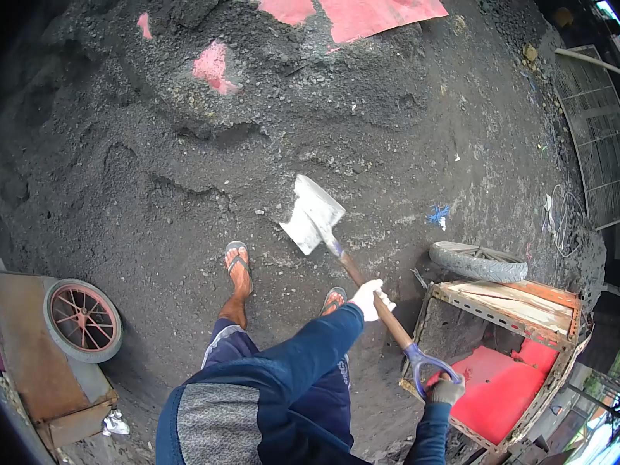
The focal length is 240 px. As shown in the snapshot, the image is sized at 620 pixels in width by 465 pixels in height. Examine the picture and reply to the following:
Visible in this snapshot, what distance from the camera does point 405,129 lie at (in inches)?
42.41

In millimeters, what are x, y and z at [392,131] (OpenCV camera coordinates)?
(402, -502, 1055)

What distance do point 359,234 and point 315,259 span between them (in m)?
0.24

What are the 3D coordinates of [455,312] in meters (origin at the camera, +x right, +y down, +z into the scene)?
(0.642, 0.360, 0.876)

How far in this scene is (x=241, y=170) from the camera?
88.0cm

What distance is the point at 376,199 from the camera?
1.15 meters

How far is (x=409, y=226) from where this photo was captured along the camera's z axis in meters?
1.18

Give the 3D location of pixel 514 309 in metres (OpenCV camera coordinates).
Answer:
(0.665, 0.253, 0.535)

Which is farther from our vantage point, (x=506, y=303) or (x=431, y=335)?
(x=431, y=335)

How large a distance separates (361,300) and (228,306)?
0.46m

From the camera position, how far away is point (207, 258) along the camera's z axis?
1.02 metres

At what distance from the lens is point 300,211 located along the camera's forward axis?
966 millimetres

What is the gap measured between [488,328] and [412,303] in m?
0.57

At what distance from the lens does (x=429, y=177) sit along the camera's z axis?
117.4cm

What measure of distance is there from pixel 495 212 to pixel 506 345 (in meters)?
0.88

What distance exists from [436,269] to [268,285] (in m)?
0.93

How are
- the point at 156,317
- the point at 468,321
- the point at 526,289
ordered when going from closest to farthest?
the point at 526,289 → the point at 468,321 → the point at 156,317

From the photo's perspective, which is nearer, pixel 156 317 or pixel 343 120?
pixel 343 120

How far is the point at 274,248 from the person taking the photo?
3.490ft

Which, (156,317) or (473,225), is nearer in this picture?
(156,317)

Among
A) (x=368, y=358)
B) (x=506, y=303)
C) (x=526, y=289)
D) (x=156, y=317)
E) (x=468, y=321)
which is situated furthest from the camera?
(x=368, y=358)

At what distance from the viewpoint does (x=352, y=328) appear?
48.3 cm

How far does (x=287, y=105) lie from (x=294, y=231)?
49.6 cm
